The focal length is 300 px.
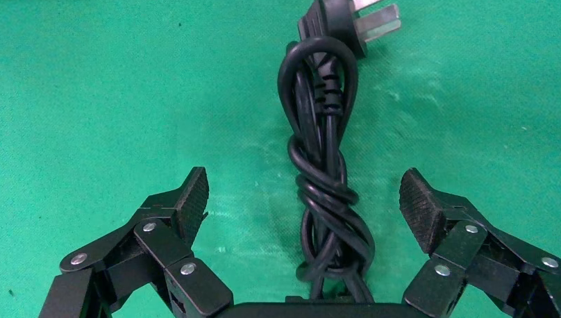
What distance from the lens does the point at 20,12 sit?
0.183 m

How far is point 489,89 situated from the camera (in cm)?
14.8

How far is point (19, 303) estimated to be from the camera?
0.216 meters

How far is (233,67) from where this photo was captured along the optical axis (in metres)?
0.166

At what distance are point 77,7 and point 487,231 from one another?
9.25 inches

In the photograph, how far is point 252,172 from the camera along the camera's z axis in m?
0.172

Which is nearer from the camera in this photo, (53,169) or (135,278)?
(135,278)

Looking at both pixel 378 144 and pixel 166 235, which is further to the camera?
pixel 378 144

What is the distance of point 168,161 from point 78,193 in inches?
2.68

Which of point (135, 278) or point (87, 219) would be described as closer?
point (135, 278)

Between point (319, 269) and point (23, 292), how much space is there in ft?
0.711

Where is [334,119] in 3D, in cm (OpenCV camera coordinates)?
(2.4, -1.7, 13.2)

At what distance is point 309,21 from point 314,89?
3.0cm

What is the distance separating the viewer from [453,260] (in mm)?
88

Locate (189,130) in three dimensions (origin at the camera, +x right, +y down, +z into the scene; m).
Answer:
(-0.053, -0.017, 0.175)

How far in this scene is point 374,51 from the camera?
0.157 m

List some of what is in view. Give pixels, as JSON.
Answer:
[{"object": "data cable", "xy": [325, 192]}]

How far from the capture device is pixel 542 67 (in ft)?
0.466
